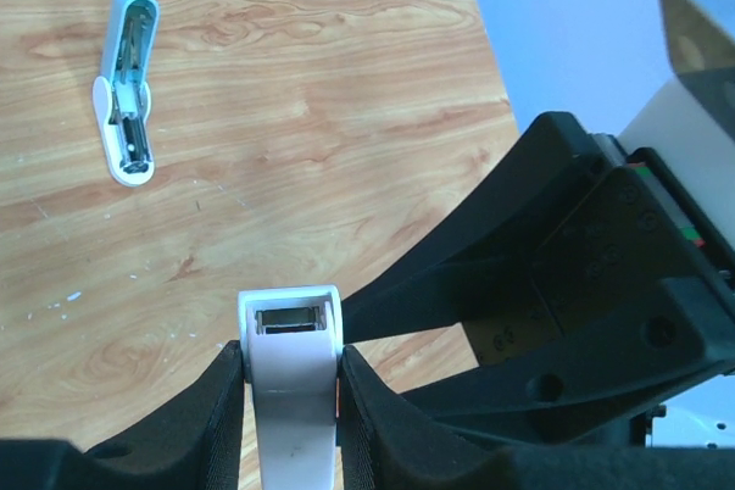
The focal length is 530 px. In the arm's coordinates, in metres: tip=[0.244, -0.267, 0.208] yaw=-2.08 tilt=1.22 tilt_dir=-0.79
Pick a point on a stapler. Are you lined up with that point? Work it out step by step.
Stapler: at (293, 410)
Where the gripper would land, going straight down: (86, 383)
Offset right in the picture ≈ -0.004 m
Offset up in the picture ≈ -0.016 m
Picture right, in the arm's axes = (cos(yaw), sin(yaw)) = (cos(-2.08), sin(-2.08)) = (-0.487, -0.873)
Picture up, in the arm's axes = (-sin(yaw), cos(yaw)) = (0.873, -0.487)
Move = offset right · picture right + offset up · picture up = -0.004 · (-0.487, -0.873) + (-0.016) · (0.873, -0.487) = (-0.012, 0.011) m
Goal = tip + move = (0.244, -0.267) + (-0.012, 0.011) = (0.232, -0.256) m
Length of the move = √((-0.012)² + 0.011²) = 0.016 m
Lined up (within 0.02 m)? 0.016 < 0.02, so yes
